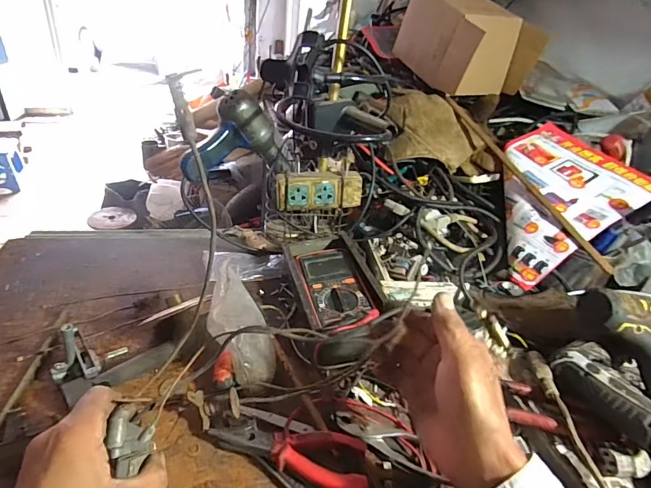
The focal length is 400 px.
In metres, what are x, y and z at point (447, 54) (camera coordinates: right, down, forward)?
(0.224, -0.356, 0.755)

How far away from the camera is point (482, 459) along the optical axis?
29.4cm

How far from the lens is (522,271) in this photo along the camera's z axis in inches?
23.84

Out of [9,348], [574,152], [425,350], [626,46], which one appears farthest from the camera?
[626,46]

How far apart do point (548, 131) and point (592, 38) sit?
1.479ft

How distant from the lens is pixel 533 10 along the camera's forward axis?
1.121 meters

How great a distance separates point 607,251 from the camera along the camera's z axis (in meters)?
0.623

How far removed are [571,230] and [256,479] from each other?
1.733 ft

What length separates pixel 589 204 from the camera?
64.0 cm

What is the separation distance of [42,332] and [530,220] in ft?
2.247

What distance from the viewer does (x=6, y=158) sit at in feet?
6.929

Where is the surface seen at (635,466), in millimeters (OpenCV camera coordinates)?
(284, 204, 407)

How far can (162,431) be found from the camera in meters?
0.385

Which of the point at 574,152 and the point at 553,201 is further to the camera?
the point at 574,152

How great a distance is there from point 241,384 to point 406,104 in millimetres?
566

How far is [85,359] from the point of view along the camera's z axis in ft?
1.322

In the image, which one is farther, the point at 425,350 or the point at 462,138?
the point at 462,138

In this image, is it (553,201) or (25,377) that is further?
(553,201)

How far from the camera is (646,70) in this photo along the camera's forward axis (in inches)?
36.47

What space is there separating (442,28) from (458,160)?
261 millimetres

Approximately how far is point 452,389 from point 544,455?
0.202 metres

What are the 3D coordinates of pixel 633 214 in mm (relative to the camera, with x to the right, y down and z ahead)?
(437, -44, 614)

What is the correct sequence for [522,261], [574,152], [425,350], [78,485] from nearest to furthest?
[78,485]
[425,350]
[522,261]
[574,152]
